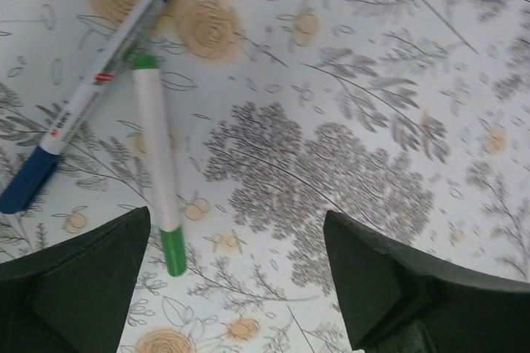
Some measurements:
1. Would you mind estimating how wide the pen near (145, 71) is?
1.4cm
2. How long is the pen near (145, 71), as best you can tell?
12.3cm
